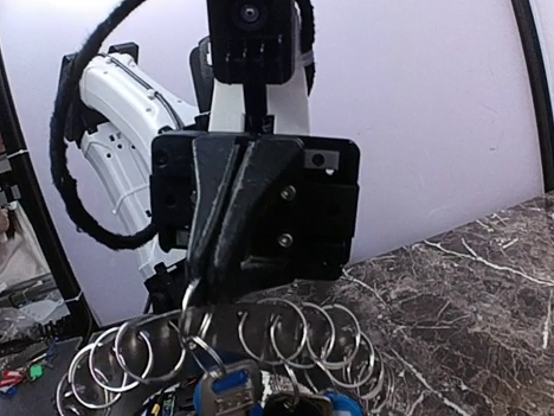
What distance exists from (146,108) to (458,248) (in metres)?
0.521

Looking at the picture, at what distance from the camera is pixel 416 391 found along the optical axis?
0.358 meters

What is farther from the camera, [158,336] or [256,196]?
[256,196]

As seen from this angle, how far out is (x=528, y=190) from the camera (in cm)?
77.9

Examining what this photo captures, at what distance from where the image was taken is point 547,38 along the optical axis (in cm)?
65.4

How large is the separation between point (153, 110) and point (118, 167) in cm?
12.1

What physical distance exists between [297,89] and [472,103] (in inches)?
26.42

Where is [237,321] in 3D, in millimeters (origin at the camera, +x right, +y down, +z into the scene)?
(-12, 35, 122)

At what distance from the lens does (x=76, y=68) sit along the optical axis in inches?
5.67

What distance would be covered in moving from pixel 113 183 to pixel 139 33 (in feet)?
1.029

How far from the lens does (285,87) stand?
0.186 meters

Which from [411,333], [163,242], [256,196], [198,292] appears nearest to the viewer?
[198,292]

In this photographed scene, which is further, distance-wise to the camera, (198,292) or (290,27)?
(290,27)

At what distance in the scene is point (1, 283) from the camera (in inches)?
43.48

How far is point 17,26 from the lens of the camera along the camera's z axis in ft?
1.897

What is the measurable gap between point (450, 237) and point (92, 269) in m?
0.650

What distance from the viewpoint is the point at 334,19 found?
0.658 meters

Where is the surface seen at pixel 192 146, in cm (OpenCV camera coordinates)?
(-3.7, -2.7, 17.2)

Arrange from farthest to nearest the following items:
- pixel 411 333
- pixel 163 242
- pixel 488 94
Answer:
1. pixel 488 94
2. pixel 411 333
3. pixel 163 242

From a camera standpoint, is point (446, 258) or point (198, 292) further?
point (446, 258)

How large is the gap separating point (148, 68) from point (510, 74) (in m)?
0.711

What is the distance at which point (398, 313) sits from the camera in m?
0.502

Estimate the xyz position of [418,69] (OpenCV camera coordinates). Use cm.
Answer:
(26.1, -26.0, 69.6)
